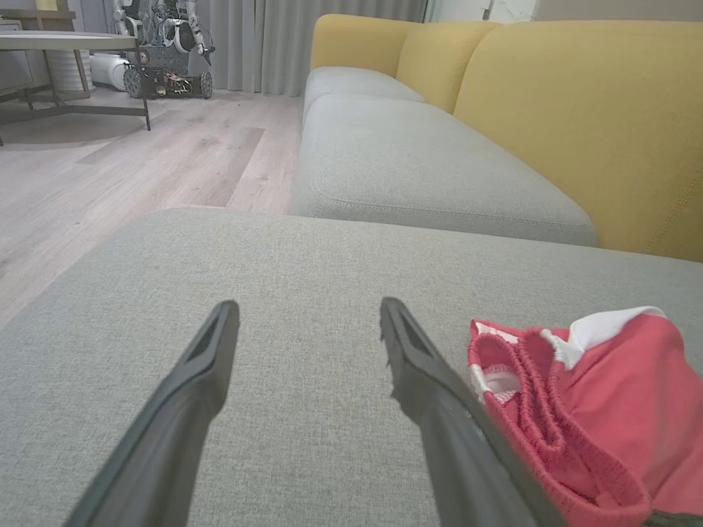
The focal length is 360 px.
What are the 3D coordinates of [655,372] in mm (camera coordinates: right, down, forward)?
(180, 65, 225)

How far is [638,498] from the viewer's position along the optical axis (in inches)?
6.18

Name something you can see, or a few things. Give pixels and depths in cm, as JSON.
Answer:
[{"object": "garment", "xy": [629, 409], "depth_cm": 20.8}]

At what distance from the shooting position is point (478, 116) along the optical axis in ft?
4.375

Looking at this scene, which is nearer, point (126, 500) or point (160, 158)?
point (126, 500)

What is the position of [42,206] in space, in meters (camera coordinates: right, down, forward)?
(-1.042, -0.199, 1.078)

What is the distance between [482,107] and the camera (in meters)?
1.310

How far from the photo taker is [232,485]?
176 mm

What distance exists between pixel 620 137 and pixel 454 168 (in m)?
0.314

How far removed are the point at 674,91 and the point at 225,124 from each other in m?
2.200

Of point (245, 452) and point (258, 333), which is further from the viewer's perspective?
point (258, 333)

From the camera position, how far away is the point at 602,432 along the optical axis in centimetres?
20.0

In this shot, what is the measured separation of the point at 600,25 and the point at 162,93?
285.4cm

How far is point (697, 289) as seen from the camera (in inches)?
16.78

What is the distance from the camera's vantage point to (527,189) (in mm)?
725

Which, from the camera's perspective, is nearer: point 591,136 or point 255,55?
point 591,136

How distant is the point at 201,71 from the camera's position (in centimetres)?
289.0

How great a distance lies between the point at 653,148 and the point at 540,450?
0.703m
